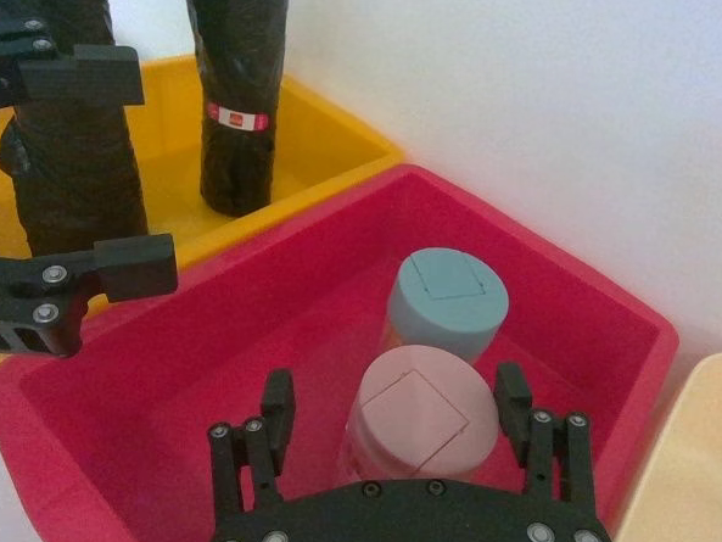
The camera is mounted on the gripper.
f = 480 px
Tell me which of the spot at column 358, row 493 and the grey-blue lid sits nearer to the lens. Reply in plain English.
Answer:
Between the spot at column 358, row 493 and the grey-blue lid, the one closer to the camera is the spot at column 358, row 493.
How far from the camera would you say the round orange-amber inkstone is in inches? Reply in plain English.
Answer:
This photo doesn't show any round orange-amber inkstone.
